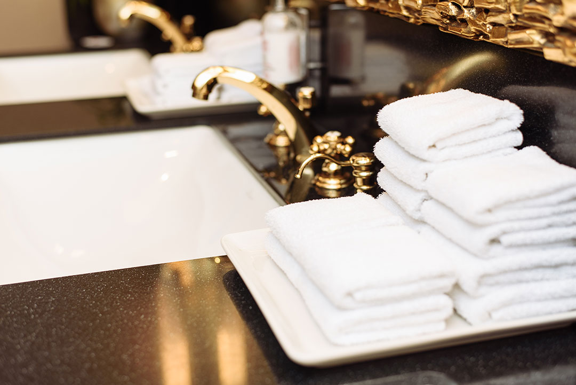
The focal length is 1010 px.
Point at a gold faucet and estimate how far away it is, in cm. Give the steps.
Position in the image: (264, 96)
Edges: (207, 68), (311, 132)
Span in the image = sqrt((311 - 207)**2 + (132 - 68)**2) = 122 px
True span ~ 14.0 cm
Depth = focal length * true span / span in the image = 1010 * 14.0 / 122 = 115.9 cm
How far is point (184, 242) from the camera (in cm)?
116.5
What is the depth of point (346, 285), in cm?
78.4
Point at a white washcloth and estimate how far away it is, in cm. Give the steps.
Position in the image: (358, 253)
Edges: (265, 218), (452, 284)
Span in the image = sqrt((452 - 265)**2 + (284 - 218)**2) = 198 px
True span ~ 15.9 cm
Depth = focal length * true span / span in the image = 1010 * 15.9 / 198 = 81.1 cm
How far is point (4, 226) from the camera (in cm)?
117.4
